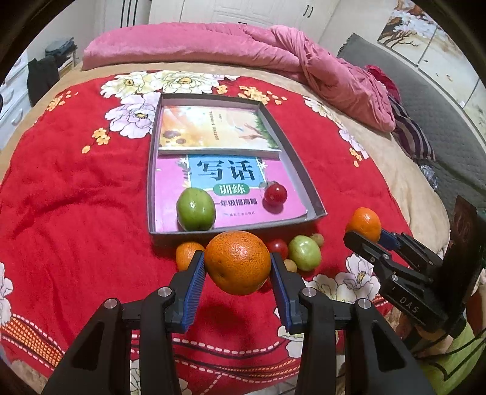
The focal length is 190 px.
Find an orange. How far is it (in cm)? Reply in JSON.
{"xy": [237, 262], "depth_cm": 9.9}
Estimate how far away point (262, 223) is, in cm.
24.3
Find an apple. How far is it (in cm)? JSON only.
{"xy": [196, 209], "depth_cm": 18.8}
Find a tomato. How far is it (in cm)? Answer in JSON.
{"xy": [275, 194], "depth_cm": 24.4}
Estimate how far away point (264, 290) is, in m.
0.203
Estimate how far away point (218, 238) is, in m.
0.109
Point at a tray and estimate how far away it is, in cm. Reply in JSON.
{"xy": [307, 182], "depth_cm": 27.8}
